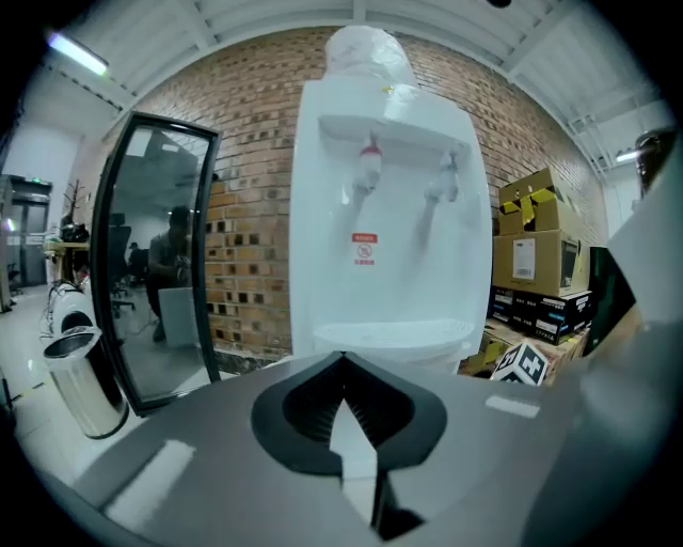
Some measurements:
- Could you estimate how far the dispenser at (379,215) is from the camera? No need to be exact.
- about 211 mm
- camera distance: pixel (265,308) less than pixel (462,348)? Write 1 for yes and 0 for no.
- 0
- From the camera, how far is pixel (430,154)? No need to be exact.
- about 205 mm
